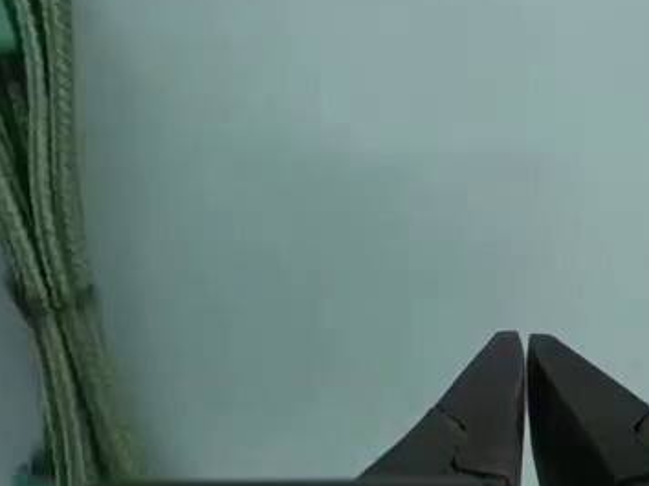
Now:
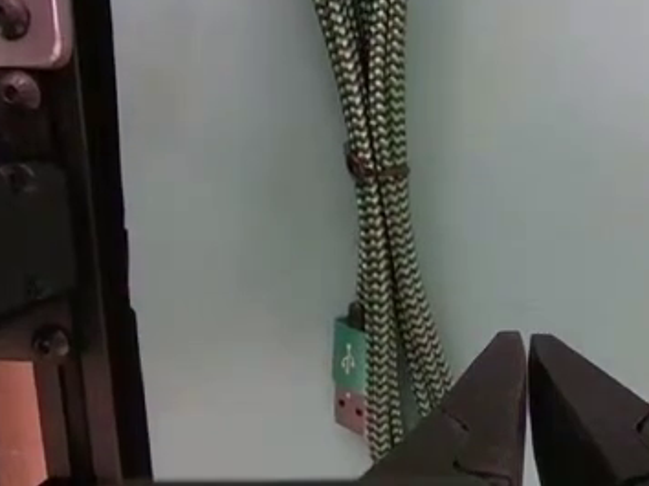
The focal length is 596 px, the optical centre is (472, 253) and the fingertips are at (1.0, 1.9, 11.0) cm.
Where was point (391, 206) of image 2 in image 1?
[81, 332]
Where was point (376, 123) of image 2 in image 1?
[45, 245]
